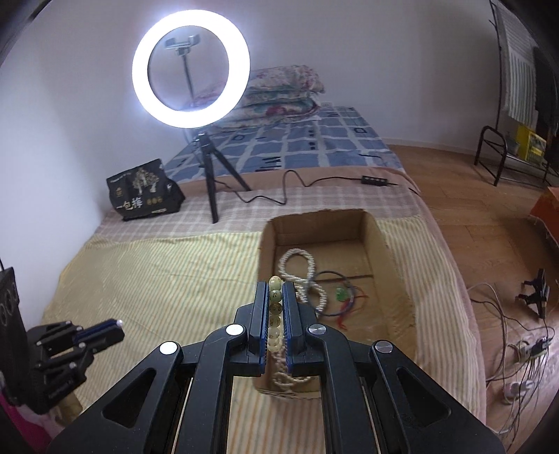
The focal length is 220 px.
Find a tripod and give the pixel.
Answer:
(210, 182)

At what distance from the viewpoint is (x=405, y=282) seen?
28.3 cm

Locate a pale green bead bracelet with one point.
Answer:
[275,307]

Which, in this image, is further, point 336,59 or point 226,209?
point 336,59

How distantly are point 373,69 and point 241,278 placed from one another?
5.321 ft

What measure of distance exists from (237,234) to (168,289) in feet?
0.566

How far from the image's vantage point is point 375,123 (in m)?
1.382

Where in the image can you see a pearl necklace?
(300, 276)

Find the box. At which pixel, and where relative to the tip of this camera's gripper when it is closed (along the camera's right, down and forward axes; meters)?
(381, 273), offset (0.150, 0.023, 0.145)

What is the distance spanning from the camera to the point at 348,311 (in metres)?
0.270

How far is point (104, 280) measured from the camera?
384 millimetres

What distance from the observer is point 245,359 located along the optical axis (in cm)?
6.8

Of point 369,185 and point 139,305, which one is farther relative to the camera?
point 369,185

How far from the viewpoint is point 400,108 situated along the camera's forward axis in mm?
1238

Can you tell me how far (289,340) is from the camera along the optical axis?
0.075 metres

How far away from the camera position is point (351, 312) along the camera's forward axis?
0.880ft

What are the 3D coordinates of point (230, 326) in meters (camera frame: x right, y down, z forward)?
(-0.018, 0.038, 0.080)

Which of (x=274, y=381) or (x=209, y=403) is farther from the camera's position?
(x=274, y=381)

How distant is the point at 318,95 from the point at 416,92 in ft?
2.995

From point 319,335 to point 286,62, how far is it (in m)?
1.653

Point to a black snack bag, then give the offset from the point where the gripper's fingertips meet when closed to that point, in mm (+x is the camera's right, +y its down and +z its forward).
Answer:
(145, 190), offset (-358, -150, 380)

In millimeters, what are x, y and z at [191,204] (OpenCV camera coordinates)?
(-230, -77, 556)
